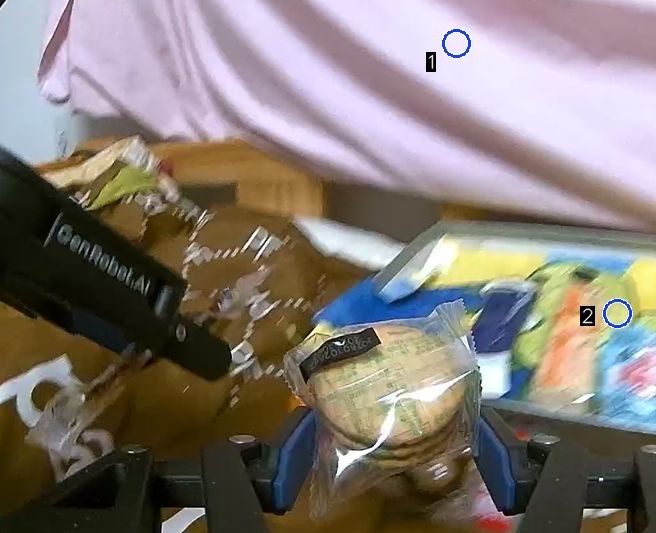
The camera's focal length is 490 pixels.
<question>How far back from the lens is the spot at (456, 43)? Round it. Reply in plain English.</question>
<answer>18 inches or so.</answer>
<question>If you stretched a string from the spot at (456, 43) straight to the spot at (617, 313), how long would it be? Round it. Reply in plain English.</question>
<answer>My estimate is 12 inches.</answer>
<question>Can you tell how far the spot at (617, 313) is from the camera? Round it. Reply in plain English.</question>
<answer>That's 14 inches.</answer>
